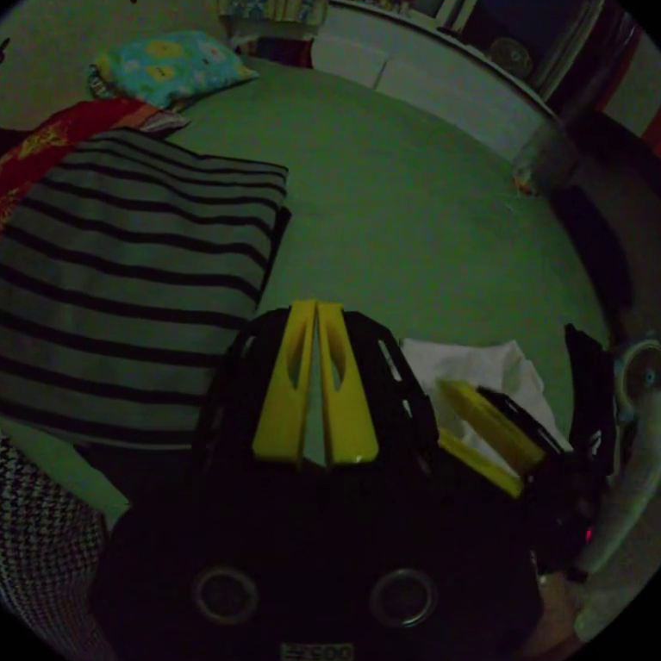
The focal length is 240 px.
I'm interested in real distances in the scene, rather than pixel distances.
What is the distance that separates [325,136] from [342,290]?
2.358ft

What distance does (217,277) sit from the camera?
32.1cm

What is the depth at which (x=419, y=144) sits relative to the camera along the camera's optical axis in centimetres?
98.1

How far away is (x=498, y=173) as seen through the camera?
1.23 metres

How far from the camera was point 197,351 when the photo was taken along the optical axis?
288mm

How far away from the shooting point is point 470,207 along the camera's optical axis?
2.726 ft

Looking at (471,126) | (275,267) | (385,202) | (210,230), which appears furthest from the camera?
(471,126)

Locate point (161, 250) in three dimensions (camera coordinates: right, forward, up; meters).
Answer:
(-0.247, 0.291, 0.115)

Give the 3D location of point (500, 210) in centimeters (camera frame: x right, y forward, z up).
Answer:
(84.1, 93.3, 57.4)

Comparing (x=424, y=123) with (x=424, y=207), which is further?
(x=424, y=123)

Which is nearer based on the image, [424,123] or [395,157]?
[395,157]

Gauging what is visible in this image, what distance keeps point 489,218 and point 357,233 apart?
28.41 inches

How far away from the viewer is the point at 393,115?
3.611 ft

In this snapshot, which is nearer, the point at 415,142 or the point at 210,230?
the point at 210,230

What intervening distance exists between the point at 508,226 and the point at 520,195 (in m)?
0.71

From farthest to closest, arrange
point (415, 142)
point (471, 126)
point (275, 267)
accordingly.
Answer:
point (471, 126), point (415, 142), point (275, 267)

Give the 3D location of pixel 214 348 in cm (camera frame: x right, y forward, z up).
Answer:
(-15.3, 29.8, -2.5)

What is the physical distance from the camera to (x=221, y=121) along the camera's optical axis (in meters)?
0.69

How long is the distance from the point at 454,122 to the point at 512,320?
2023 mm

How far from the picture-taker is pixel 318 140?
741 millimetres

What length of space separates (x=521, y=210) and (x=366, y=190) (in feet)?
3.75

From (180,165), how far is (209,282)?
0.996ft

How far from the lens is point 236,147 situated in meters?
0.63
